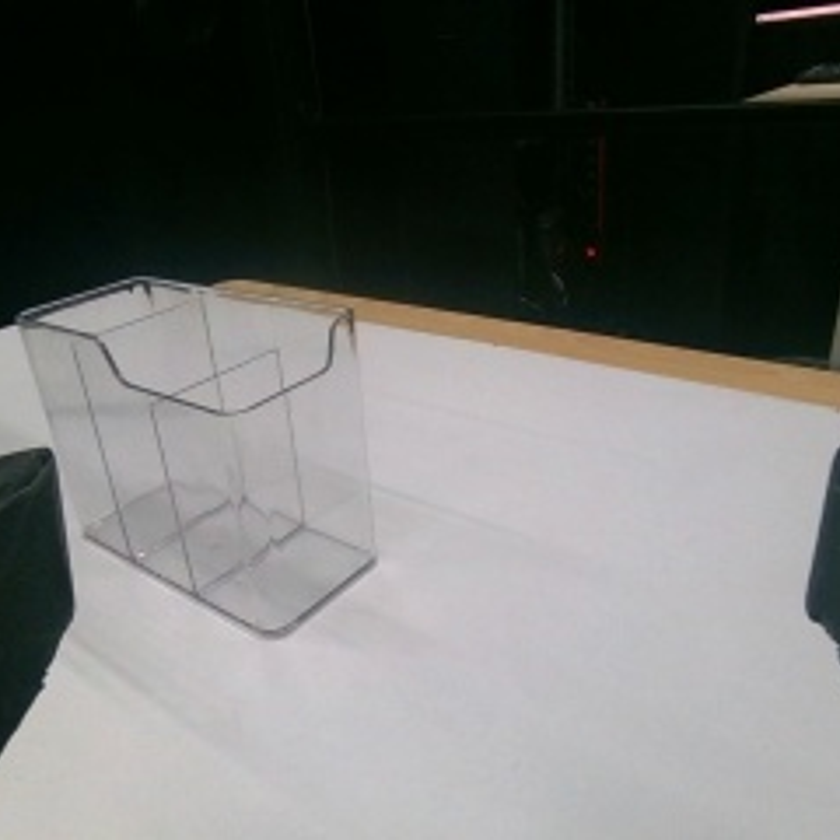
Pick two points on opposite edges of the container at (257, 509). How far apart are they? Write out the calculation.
Real size ≈ 13.2 cm
Edge pixels: (182, 284), (214, 608)
Size in the image = √((214 - 182)² + (608 - 284)²) = 326 px
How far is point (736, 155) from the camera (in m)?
1.549
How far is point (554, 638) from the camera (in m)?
0.253
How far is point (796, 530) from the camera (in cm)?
29.6
